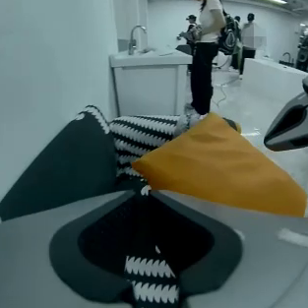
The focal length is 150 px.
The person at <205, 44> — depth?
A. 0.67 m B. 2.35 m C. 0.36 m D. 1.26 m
D

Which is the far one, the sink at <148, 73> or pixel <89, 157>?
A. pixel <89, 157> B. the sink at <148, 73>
B

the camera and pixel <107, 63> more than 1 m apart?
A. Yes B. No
B

